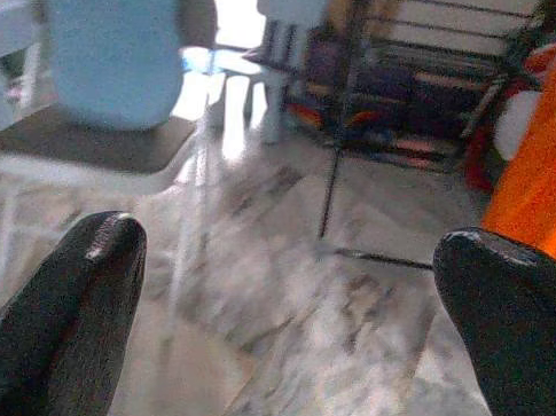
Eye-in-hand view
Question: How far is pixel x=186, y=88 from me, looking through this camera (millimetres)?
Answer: 1093 mm

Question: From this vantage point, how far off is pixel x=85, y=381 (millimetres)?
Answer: 69 mm

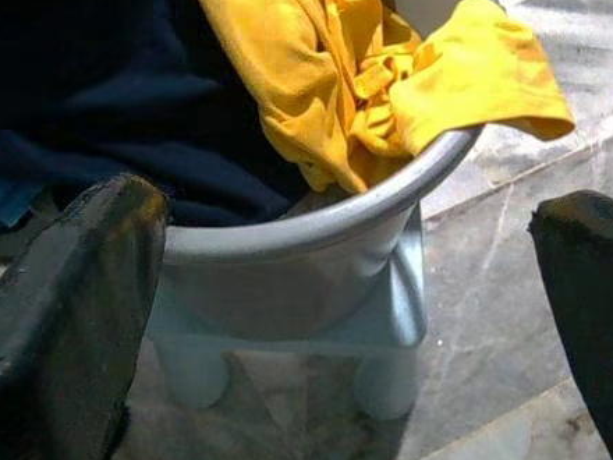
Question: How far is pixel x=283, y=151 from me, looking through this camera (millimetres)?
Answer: 316 mm

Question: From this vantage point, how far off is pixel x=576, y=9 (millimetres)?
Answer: 1115 mm

